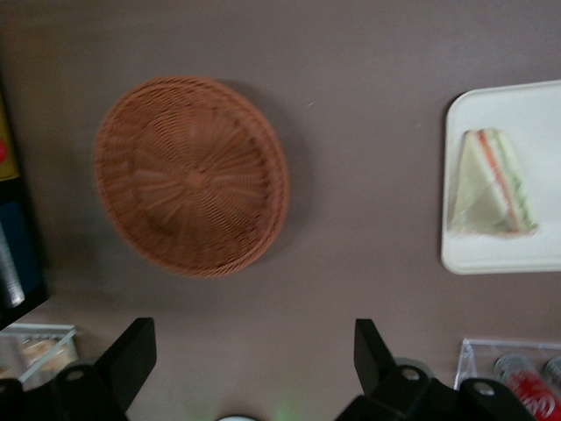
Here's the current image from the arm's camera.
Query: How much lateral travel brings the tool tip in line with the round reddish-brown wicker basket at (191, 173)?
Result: Left: 4.9 in.
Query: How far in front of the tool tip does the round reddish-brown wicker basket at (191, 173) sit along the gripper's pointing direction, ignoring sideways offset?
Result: 14.7 in.
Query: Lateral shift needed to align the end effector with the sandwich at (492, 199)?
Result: Right: 11.4 in.
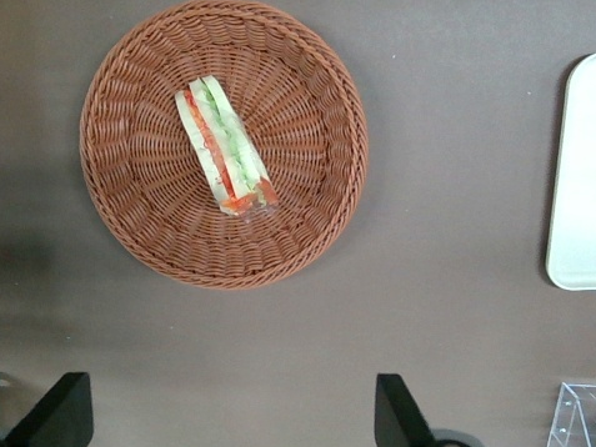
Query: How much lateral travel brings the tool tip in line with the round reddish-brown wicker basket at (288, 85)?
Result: Right: 1.2 in.
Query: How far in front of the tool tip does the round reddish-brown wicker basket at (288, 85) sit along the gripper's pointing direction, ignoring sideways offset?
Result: 14.8 in.
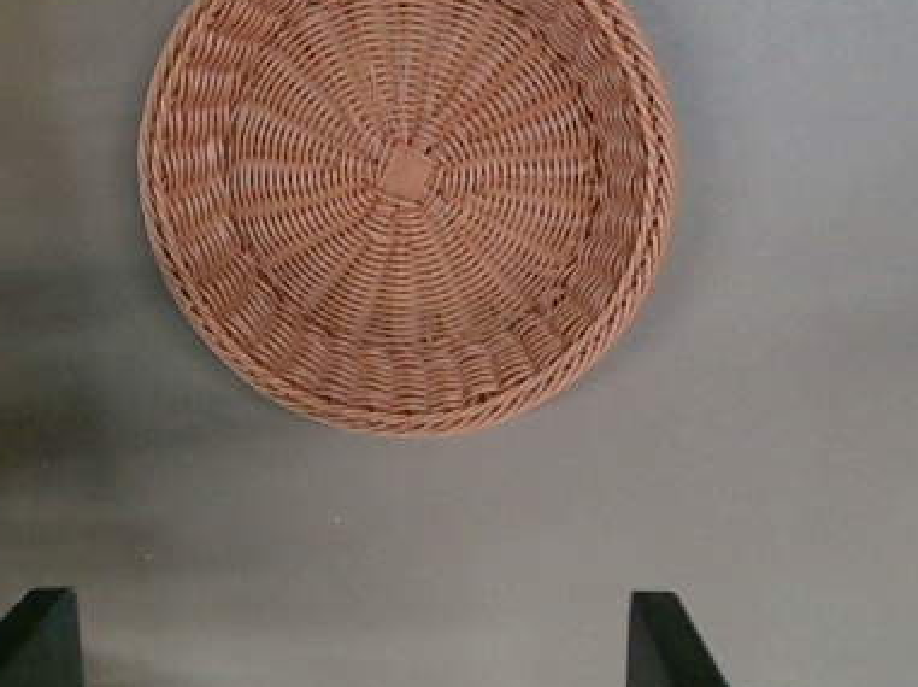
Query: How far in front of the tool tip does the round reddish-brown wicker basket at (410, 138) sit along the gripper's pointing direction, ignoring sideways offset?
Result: 15.6 in.
